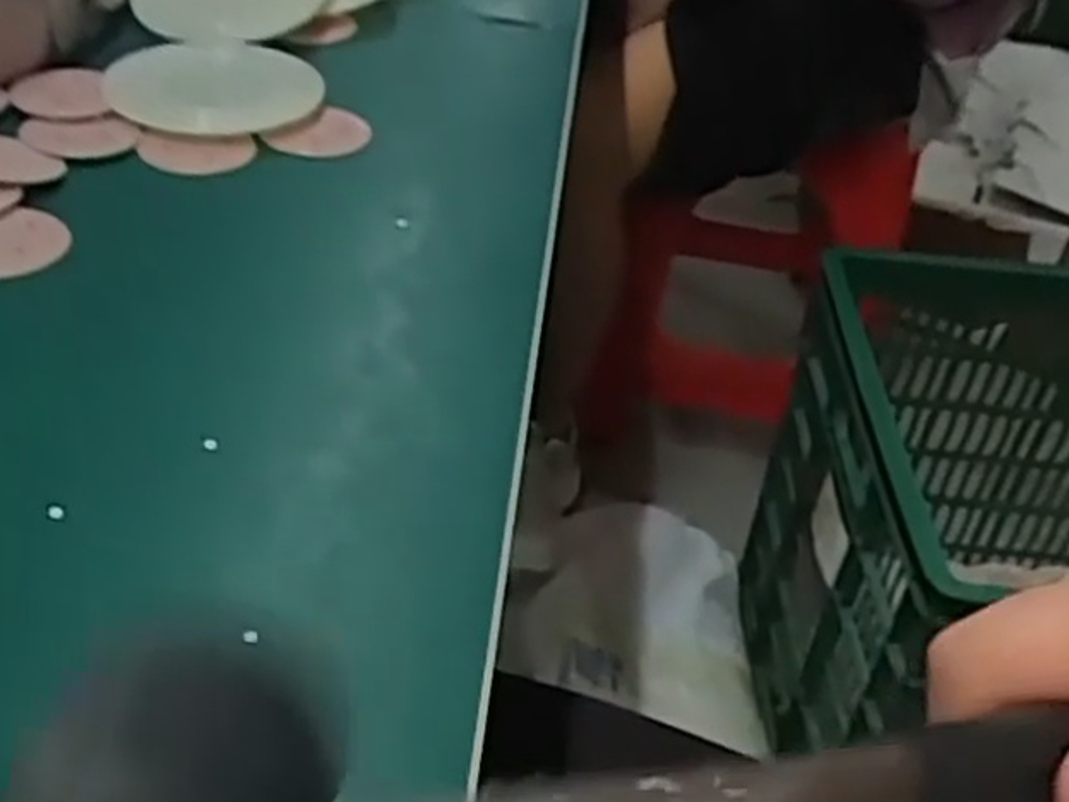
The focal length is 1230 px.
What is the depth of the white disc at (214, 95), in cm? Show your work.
Edges: (101, 89), (326, 89)
Real span ≈ 9.3 cm
Span in pixels = 326 - 101 = 225 px
Depth = focal length × real span / span in pixels = 1230 × 9.3 / 225 = 50.8 cm
